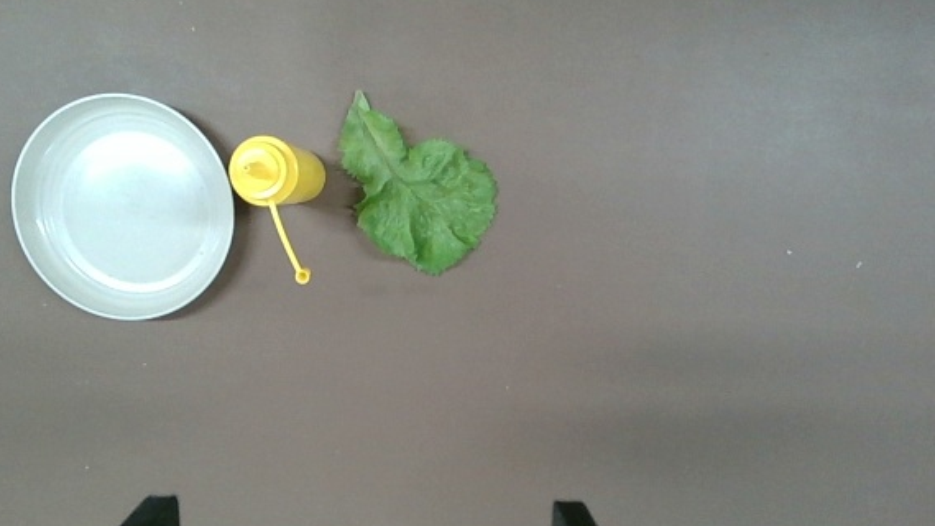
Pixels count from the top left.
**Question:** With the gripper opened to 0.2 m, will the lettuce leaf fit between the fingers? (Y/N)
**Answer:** Y

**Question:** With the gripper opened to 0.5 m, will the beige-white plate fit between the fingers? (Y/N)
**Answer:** Y

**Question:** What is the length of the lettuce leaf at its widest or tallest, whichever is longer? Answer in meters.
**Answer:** 0.144 m

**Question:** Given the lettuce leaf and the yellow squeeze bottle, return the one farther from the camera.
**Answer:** the lettuce leaf

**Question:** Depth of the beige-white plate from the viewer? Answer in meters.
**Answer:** 0.575 m

